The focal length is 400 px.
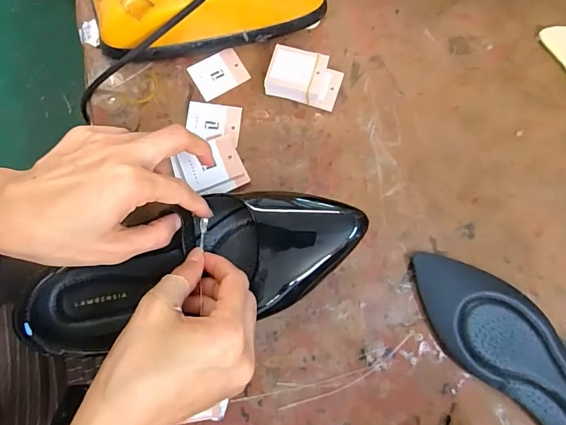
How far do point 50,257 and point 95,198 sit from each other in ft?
0.151

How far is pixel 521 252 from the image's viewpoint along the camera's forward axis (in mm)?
366

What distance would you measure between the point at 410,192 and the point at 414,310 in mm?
102

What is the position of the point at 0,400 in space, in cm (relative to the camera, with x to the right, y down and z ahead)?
(-22.9, 15.1, 31.5)

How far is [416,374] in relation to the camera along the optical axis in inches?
13.54

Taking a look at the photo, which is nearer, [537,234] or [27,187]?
[27,187]

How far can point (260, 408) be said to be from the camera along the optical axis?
12.86 inches

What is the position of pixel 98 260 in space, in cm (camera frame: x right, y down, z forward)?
(-11.8, 3.0, 24.6)

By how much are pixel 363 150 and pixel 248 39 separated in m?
0.151

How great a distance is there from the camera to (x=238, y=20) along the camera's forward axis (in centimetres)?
33.6

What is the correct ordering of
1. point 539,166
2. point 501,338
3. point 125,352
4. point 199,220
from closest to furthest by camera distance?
point 125,352 < point 199,220 < point 501,338 < point 539,166

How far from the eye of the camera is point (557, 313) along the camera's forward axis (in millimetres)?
359

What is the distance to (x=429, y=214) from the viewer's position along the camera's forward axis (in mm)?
366

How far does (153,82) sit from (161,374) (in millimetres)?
263

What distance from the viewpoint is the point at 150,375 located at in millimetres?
214

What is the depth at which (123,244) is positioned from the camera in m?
0.249

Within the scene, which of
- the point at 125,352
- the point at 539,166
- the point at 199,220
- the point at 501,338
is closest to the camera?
the point at 125,352

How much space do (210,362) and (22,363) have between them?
0.213 metres

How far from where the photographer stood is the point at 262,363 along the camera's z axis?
13.10 inches

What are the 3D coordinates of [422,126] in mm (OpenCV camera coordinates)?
(128, -82, 377)

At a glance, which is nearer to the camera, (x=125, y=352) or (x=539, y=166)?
(x=125, y=352)
